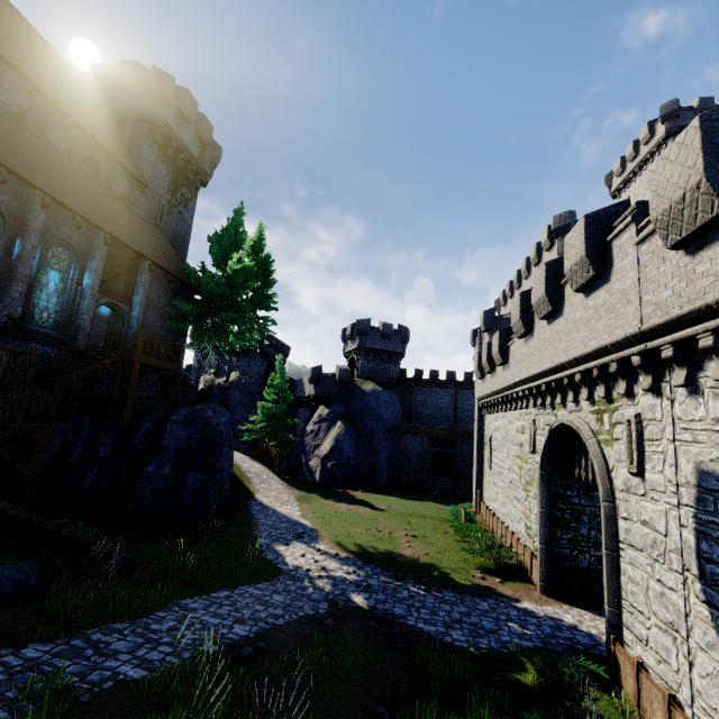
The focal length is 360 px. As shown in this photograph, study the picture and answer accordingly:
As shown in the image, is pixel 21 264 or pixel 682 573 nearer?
pixel 682 573

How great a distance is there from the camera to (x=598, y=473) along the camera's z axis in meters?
10.1

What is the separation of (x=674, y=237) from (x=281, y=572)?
15506 mm

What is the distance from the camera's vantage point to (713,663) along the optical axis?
637 centimetres

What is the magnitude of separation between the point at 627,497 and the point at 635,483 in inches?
20.5

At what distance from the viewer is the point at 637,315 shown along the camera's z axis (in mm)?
8234

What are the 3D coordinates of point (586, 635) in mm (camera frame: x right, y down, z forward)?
(7055, 8553, 11148)

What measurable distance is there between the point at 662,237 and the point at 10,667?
14.0 metres

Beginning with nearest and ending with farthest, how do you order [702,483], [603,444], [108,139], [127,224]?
1. [702,483]
2. [603,444]
3. [127,224]
4. [108,139]

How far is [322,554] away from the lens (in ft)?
52.3

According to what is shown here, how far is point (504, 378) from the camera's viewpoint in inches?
778

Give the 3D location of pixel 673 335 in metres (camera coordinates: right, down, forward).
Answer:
(6.31, -0.49, 7.22)

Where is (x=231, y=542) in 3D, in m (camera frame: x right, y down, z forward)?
(-5.91, 8.47, 16.67)

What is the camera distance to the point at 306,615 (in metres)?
10.5

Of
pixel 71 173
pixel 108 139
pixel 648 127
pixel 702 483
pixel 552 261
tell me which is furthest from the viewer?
pixel 648 127

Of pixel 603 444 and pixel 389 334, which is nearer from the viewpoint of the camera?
pixel 603 444

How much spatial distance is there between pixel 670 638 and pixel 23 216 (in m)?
23.5

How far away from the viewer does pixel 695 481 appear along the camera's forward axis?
6984 millimetres

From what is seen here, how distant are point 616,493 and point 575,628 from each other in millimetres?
5400

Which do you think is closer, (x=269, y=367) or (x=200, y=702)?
(x=200, y=702)

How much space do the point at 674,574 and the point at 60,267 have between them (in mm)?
22727

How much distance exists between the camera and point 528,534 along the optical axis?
16.0 meters

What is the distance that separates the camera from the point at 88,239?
55.1 ft
